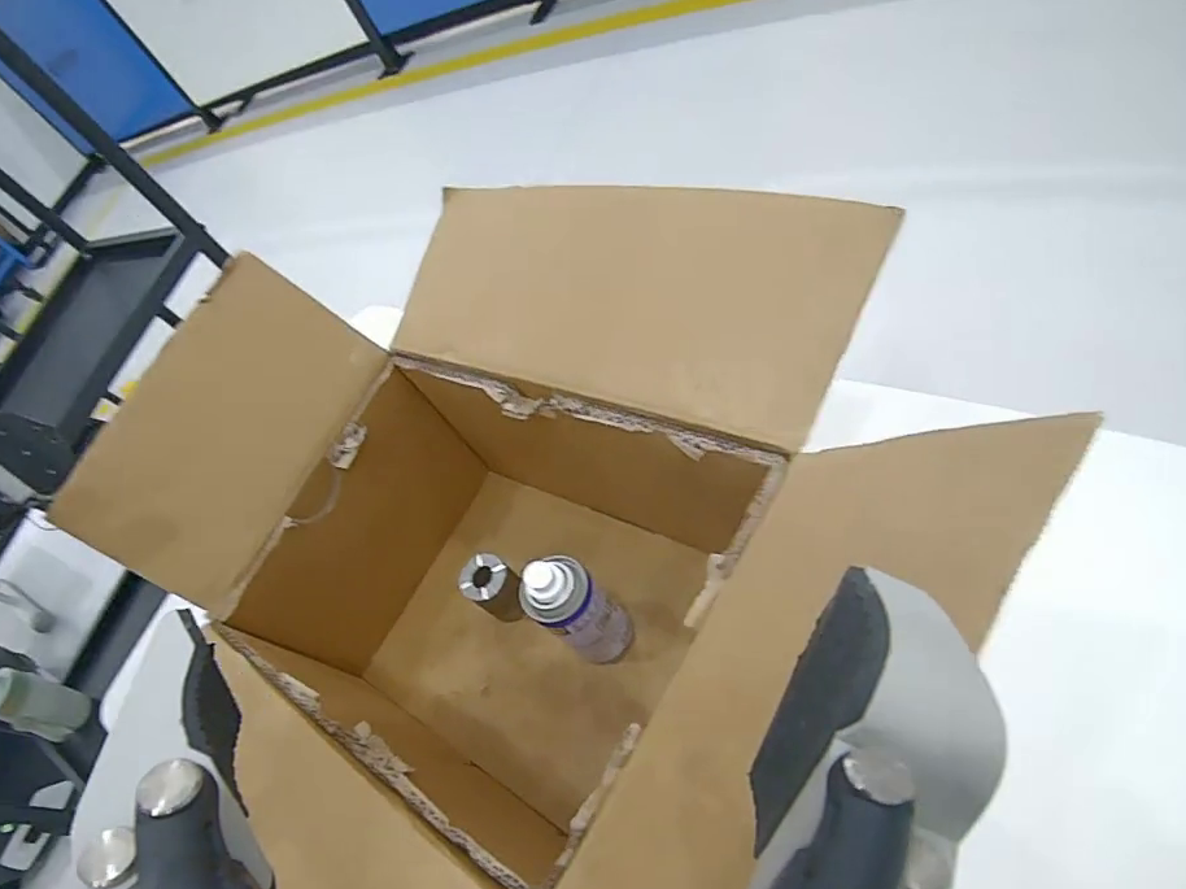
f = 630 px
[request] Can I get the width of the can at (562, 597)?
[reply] ~3.8cm.
